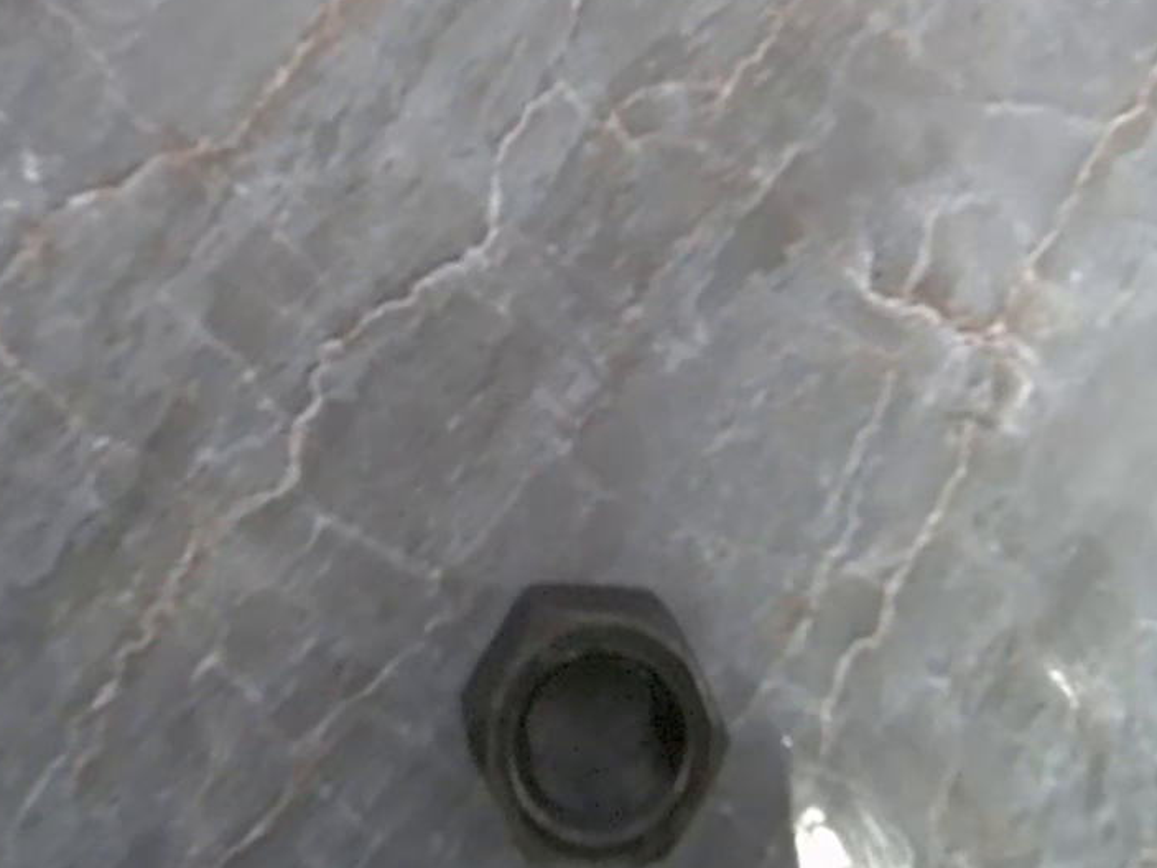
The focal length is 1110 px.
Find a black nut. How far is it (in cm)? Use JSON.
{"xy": [585, 705], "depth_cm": 10.5}
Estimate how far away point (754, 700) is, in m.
0.109
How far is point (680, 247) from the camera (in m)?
0.107
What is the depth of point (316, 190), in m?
0.104
